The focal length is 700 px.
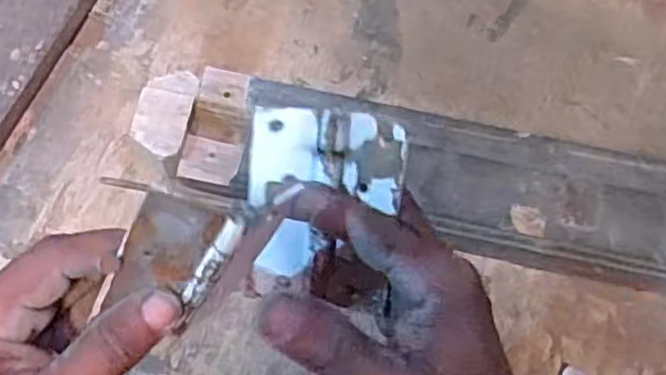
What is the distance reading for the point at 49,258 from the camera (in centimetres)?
26.3

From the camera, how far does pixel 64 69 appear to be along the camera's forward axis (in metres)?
0.69

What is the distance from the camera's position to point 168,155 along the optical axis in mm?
614

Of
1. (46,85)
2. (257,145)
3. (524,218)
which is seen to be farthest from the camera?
(46,85)

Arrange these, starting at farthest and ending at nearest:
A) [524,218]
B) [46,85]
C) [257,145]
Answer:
[46,85] > [524,218] > [257,145]

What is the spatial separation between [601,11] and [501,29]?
0.352 ft

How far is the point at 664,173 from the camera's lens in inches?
25.58

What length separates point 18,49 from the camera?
2.122ft

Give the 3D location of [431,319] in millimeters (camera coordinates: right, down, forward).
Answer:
(40, 53, 285)

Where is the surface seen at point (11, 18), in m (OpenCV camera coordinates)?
(-0.308, -0.162, 0.657)

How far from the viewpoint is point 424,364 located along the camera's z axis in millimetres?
274

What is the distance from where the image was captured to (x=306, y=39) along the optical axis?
2.340 feet

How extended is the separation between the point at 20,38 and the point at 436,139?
40.1 cm

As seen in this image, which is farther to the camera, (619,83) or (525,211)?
(619,83)

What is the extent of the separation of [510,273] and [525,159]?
0.10 meters

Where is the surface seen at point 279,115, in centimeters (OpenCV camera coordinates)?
(-2.4, -3.2, 31.5)

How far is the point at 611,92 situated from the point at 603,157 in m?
0.10

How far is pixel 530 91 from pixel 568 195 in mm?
140

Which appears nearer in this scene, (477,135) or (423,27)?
(477,135)

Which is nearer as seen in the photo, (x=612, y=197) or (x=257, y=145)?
(x=257, y=145)

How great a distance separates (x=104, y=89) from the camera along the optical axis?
0.68 metres

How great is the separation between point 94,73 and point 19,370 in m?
0.48

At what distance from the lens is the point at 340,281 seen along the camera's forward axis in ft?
1.13
